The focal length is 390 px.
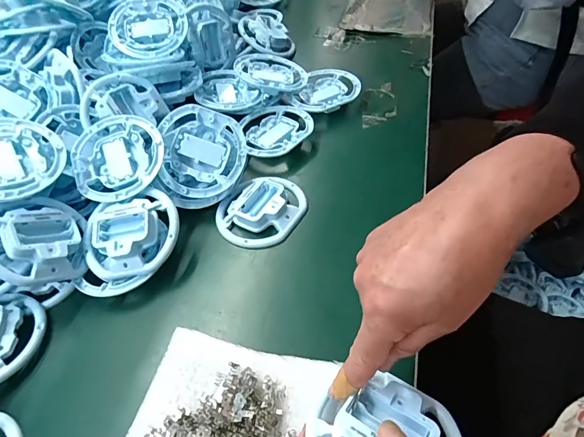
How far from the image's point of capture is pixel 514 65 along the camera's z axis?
809 mm

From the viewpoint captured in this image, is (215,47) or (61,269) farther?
(215,47)

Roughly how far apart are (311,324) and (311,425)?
9.6cm

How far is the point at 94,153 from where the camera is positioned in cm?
44.0

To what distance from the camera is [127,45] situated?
21.44 inches

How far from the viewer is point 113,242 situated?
0.384m

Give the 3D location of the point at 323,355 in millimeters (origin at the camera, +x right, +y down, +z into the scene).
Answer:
(26, 115, 324)

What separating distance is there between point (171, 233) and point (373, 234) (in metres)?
0.214

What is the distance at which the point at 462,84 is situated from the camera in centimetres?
91.2

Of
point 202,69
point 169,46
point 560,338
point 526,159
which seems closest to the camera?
point 526,159

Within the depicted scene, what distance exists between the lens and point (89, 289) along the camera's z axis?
15.21 inches

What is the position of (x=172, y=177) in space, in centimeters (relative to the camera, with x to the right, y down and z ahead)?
(-14.0, -4.7, 44.7)

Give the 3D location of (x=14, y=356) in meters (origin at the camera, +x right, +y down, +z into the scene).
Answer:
(-0.260, 0.130, 0.357)

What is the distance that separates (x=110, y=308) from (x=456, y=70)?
0.882 metres

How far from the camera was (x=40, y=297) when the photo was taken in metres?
0.407

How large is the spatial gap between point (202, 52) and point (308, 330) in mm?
459

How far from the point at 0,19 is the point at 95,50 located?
112 mm

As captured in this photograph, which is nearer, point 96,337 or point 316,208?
point 96,337

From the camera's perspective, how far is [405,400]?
27.0cm

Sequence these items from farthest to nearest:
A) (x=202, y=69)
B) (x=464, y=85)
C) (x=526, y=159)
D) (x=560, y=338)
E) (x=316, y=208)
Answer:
(x=464, y=85) > (x=202, y=69) > (x=560, y=338) > (x=316, y=208) > (x=526, y=159)

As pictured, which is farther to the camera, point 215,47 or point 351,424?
point 215,47

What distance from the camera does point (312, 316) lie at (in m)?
0.357

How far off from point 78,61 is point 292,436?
547mm
